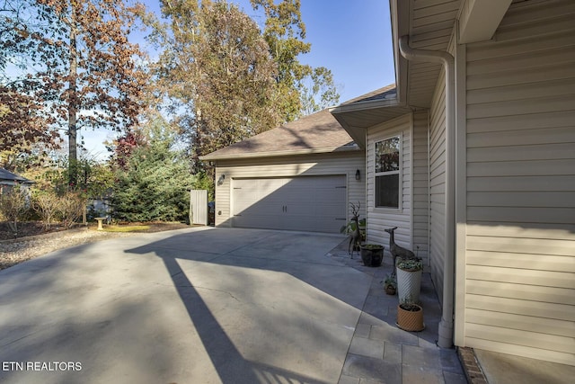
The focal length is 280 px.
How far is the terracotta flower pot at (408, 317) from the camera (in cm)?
263.3
